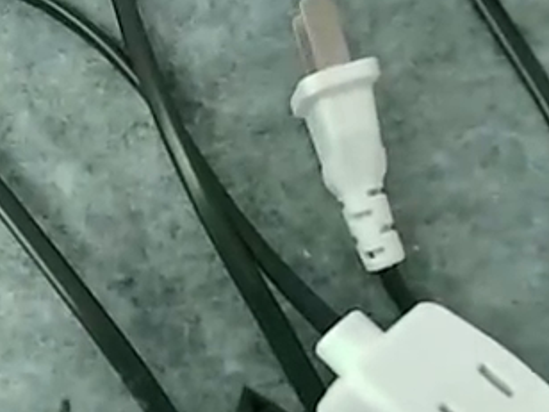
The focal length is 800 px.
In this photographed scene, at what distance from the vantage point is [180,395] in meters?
0.165

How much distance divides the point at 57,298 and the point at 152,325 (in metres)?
0.022

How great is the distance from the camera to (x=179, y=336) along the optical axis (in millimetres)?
167

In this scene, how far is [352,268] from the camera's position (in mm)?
172

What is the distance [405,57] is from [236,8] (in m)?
0.038

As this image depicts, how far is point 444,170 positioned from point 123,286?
0.072 meters

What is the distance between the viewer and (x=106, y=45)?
180 millimetres

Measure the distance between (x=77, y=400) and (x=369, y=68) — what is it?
0.089 m

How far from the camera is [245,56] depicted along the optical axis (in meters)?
0.181

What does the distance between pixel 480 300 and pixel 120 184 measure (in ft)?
0.260

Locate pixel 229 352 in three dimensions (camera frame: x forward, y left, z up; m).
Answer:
(0.167, 0.009, -0.031)

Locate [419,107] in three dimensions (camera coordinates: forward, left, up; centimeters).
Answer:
(17.9, -3.0, 2.0)

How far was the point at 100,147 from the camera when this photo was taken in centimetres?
17.7

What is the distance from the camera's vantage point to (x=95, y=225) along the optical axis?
6.80 inches

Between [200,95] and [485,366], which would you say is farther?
[200,95]

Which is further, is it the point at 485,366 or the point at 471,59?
the point at 471,59

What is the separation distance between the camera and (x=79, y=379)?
6.48 inches

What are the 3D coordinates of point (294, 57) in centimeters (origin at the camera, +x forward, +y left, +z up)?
(18.1, -0.4, 3.2)

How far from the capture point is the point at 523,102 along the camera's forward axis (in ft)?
0.595

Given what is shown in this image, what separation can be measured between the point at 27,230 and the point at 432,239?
0.085 meters
